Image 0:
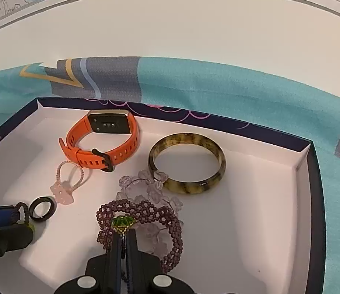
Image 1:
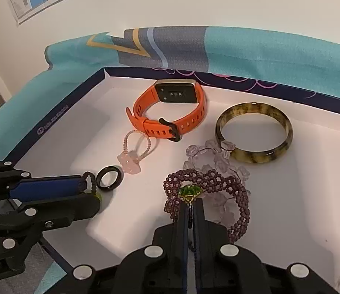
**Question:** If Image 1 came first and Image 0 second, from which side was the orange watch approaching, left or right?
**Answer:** right

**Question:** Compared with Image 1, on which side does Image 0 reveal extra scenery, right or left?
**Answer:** right

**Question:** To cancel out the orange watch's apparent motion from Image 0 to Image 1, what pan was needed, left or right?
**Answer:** right

